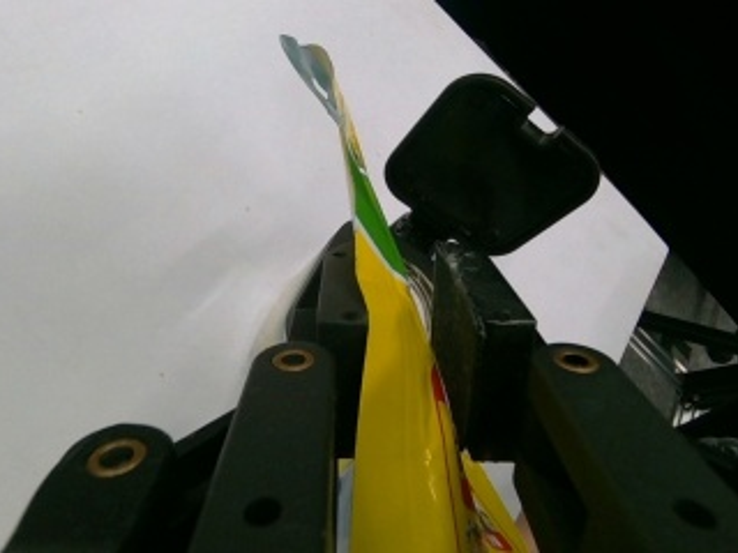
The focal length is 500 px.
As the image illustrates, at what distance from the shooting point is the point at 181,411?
0.247 meters

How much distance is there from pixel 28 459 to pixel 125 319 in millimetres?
74

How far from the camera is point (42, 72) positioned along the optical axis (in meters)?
0.273

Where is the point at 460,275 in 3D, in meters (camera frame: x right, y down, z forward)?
(0.017, 0.000, 0.093)

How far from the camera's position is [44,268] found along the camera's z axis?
0.241 meters

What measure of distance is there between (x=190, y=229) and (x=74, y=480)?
242mm

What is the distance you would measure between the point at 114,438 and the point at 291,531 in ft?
0.092

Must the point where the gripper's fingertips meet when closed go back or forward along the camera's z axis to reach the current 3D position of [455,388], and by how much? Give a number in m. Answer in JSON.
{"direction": "back", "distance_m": 0.022}

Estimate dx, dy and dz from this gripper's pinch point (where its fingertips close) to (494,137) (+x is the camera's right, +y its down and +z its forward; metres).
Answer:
(0.043, -0.057, 0.088)

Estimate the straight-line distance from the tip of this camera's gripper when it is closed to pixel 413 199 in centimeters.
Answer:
12.7

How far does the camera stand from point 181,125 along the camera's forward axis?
299mm

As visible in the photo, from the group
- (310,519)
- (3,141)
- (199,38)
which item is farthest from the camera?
(199,38)

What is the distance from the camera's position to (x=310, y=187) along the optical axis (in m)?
0.325

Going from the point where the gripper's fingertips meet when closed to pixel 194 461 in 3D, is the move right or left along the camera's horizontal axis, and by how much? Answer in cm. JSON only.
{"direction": "left", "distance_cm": 3.0}

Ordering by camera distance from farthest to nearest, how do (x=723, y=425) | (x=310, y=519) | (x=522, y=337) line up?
1. (x=723, y=425)
2. (x=522, y=337)
3. (x=310, y=519)

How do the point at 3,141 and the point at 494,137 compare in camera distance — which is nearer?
the point at 494,137

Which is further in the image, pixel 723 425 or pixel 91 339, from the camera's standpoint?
pixel 723 425

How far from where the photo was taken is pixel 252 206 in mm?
303

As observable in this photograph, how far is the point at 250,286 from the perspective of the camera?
0.935 ft

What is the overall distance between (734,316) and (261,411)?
1.684 m

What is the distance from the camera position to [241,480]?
5.3 cm

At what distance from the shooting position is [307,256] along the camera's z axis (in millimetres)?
308

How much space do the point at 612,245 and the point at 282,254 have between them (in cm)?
29.4

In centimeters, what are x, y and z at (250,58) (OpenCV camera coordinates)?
(-8.1, -14.9, 33.8)

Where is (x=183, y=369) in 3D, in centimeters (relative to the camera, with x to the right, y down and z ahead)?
(-9.6, 4.8, 25.4)

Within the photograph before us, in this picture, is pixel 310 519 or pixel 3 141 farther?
pixel 3 141

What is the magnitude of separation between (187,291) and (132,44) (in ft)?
0.534
